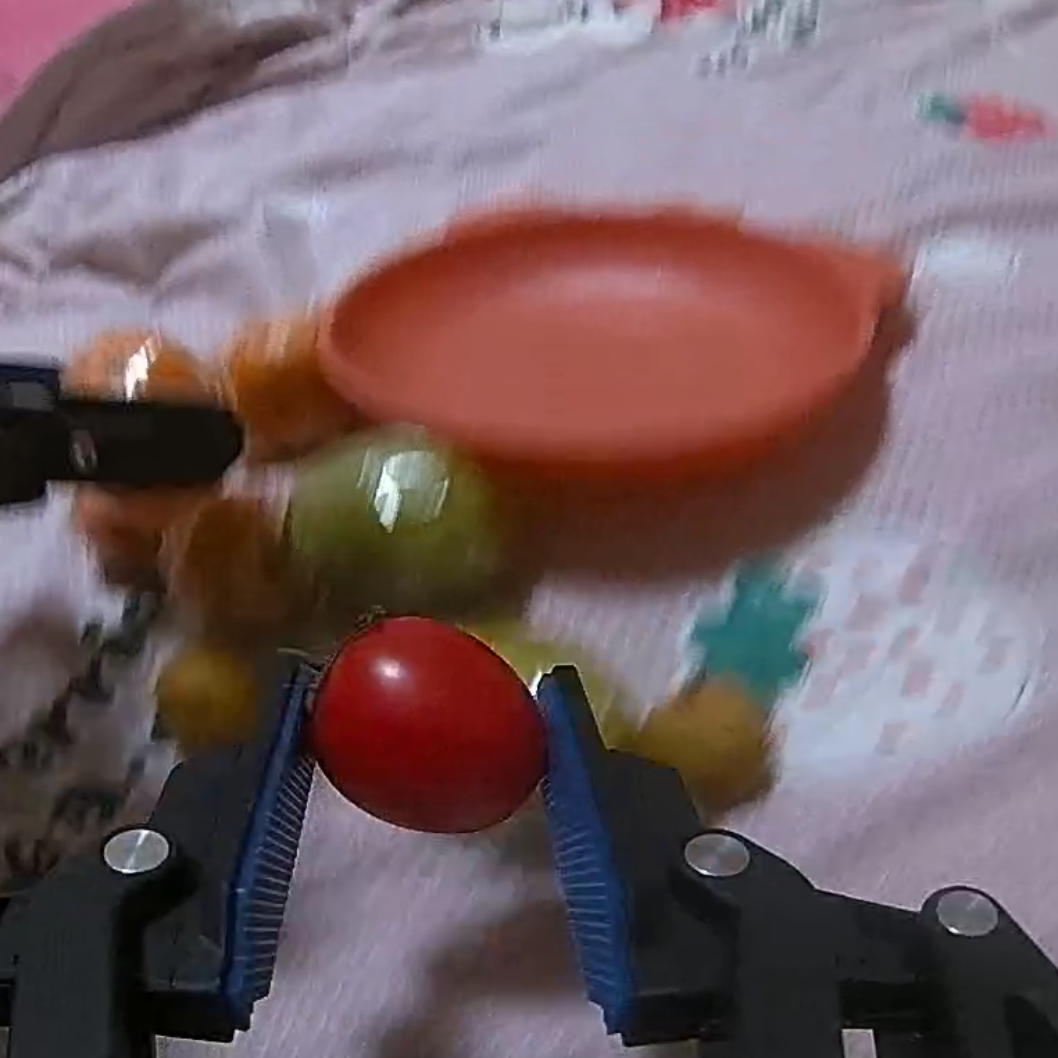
If the green fruit at (399, 528) and the red tomato at (421, 722) were lined up directly in front of the lens without changing how far each is from it, which would stay fully visible, the red tomato at (421, 722) or the green fruit at (399, 528)?
a: the red tomato b: the green fruit
a
If they were matching objects, which would take up more pixels in this wrist-camera shot, the red tomato at (421, 722) or the green fruit at (399, 528)?
a: the green fruit b: the red tomato
b
